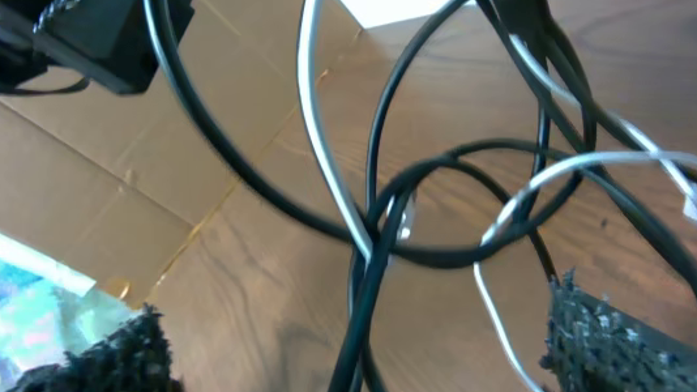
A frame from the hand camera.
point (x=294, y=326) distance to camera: 50.3cm
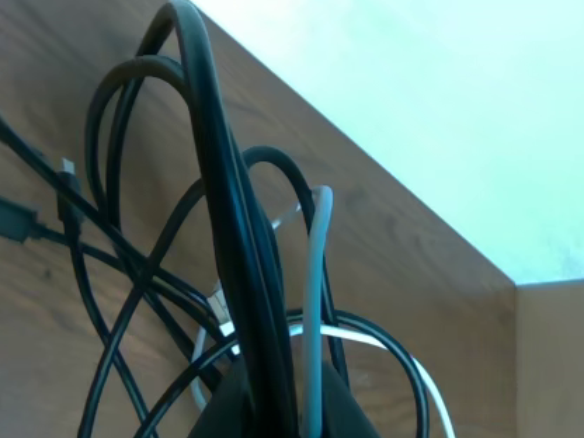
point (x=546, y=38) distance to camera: 45.5cm
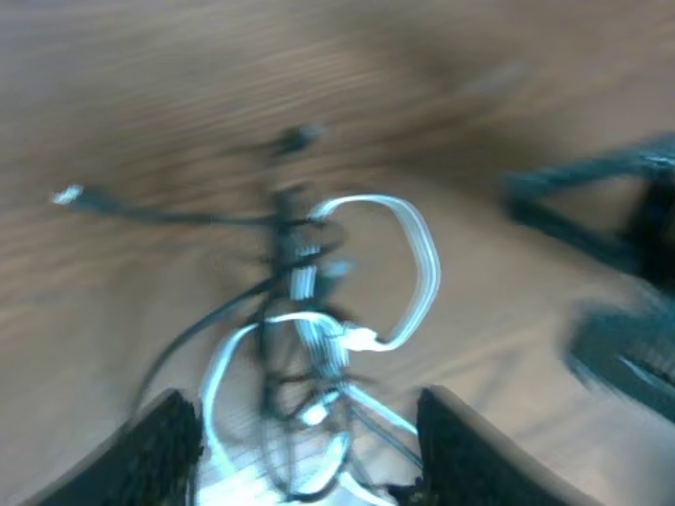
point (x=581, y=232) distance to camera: 21.7cm
